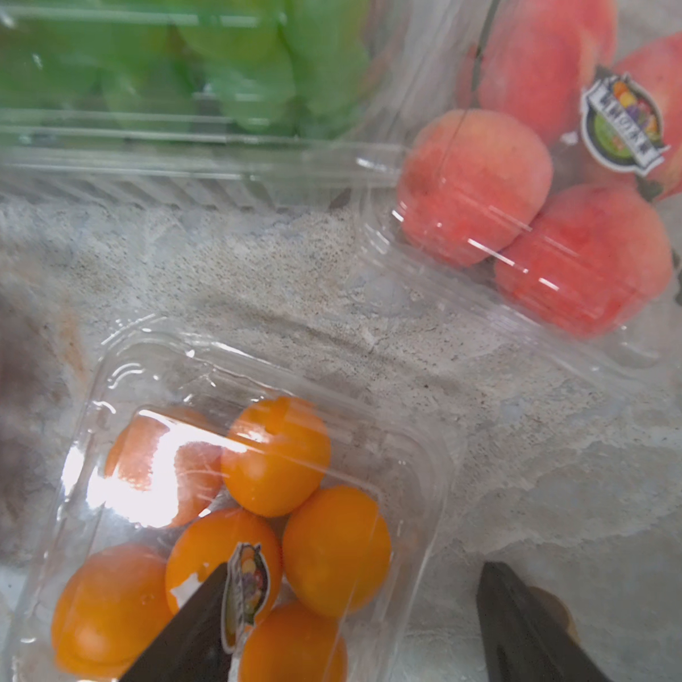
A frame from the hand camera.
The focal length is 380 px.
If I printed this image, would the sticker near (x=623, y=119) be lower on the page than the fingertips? no
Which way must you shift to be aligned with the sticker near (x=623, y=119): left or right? right
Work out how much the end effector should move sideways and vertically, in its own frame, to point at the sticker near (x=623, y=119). right 7.0 centimetres and up 9.6 centimetres
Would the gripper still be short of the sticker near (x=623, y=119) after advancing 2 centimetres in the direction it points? yes
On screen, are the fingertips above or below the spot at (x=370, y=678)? above
